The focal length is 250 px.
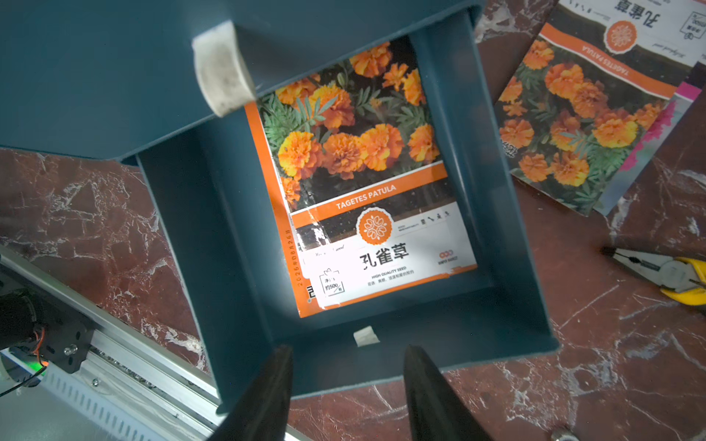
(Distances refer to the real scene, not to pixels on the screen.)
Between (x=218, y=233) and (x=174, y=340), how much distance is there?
0.214 metres

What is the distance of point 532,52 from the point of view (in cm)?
21.6

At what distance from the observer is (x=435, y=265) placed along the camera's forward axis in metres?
0.169

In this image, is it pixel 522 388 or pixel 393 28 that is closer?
pixel 393 28

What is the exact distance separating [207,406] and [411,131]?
37.1 centimetres

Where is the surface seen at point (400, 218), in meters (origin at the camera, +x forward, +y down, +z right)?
(0.169, 0.001, 0.037)

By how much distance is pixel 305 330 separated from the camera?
0.191 m

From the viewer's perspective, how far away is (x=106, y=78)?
0.266 feet

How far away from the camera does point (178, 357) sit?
12.17 inches

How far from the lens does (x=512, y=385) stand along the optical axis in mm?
242

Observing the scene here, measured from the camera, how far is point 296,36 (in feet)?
0.287

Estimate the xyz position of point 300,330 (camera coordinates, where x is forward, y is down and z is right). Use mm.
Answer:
(193, 83, -36)

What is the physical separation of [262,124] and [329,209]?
7.5 cm

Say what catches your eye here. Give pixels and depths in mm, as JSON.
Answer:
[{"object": "open drawer", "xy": [493, 214], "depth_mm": 141}]

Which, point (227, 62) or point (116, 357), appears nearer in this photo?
point (227, 62)

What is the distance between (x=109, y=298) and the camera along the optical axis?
0.325 meters

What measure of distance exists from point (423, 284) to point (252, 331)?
0.439 feet

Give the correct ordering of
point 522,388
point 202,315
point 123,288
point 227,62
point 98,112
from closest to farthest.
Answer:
point 227,62, point 98,112, point 202,315, point 522,388, point 123,288
